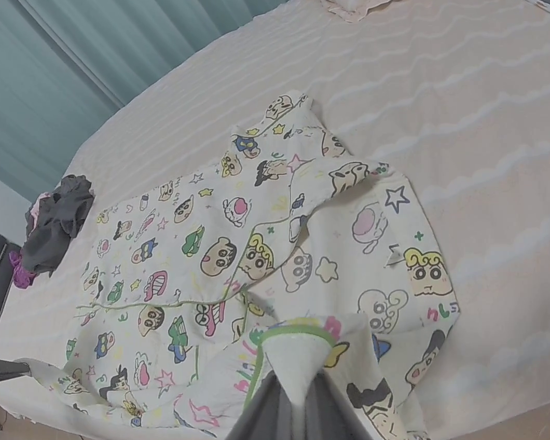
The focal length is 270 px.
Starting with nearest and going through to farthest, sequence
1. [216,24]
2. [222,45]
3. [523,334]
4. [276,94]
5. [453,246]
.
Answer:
[523,334] < [453,246] < [276,94] < [222,45] < [216,24]

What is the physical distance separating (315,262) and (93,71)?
192.5cm

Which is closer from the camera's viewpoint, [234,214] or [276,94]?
[234,214]

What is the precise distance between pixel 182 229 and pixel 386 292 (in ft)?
0.984

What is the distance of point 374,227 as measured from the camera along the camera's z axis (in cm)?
24.1

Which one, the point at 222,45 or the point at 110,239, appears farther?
the point at 222,45

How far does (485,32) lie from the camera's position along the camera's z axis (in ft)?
1.025

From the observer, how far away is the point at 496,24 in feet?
1.026

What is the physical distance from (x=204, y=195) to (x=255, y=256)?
0.548ft

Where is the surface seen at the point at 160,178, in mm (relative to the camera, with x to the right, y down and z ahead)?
(-238, -87, 537)

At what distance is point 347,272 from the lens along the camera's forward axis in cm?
22.4

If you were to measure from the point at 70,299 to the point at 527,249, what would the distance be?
0.731 metres

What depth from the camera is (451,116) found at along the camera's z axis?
26.5 cm

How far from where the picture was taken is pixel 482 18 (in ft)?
1.111

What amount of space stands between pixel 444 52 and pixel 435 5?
23.4 centimetres

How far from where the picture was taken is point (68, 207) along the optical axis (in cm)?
65.5

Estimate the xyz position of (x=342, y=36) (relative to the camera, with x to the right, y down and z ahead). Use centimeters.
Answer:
(14.1, -39.9, 50.8)

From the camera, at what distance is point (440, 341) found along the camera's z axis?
16.2cm

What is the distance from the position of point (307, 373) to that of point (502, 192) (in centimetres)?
24.3

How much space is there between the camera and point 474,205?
20.5 cm

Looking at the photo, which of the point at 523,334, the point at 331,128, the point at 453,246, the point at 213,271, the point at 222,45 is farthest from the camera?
the point at 222,45

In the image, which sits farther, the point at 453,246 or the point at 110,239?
the point at 110,239

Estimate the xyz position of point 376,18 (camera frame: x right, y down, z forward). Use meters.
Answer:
(0.224, -0.458, 0.500)
